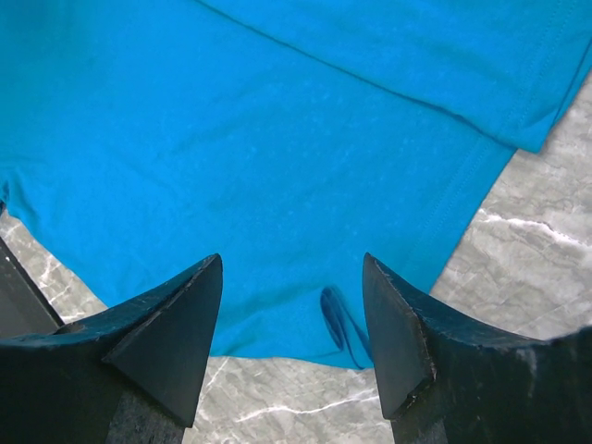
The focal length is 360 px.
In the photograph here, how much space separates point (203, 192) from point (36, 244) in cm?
20.1

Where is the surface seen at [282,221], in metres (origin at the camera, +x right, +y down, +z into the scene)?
(-0.014, 0.001, 0.255)

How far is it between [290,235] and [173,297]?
0.16 metres

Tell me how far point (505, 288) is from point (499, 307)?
0.01 m

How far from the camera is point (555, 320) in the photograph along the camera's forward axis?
19.9 cm

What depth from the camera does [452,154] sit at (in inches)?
8.44

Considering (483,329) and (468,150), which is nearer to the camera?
(483,329)

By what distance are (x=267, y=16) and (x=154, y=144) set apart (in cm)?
13.3

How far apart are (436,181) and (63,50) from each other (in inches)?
13.57

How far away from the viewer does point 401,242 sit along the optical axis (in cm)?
22.6

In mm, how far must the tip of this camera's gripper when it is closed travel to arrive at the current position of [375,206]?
101

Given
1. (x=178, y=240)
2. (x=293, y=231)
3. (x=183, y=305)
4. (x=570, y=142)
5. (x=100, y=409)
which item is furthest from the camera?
(x=178, y=240)

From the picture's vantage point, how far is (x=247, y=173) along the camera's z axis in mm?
264

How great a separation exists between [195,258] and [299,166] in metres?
0.11

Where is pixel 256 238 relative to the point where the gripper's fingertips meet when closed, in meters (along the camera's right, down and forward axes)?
(-0.028, -0.006, 0.113)

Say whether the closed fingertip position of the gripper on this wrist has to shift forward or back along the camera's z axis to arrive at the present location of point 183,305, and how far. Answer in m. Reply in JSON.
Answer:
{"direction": "back", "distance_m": 0.047}

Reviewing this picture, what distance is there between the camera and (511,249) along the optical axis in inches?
8.11

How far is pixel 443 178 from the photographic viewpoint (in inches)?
8.54

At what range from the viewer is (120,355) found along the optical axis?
0.07 metres

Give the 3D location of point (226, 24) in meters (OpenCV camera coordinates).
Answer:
(-0.057, -0.145, 0.267)

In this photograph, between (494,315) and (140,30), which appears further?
(140,30)

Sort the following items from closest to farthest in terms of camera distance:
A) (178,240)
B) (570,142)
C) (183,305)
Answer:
(183,305)
(570,142)
(178,240)

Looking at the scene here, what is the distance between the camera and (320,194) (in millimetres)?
245

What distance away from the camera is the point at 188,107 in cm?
28.1

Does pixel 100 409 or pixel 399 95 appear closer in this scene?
pixel 100 409

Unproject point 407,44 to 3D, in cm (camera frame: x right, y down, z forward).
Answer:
(6.4, -10.7, 22.1)

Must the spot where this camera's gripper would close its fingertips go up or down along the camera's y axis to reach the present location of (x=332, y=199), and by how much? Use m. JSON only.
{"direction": "up", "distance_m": 0.032}
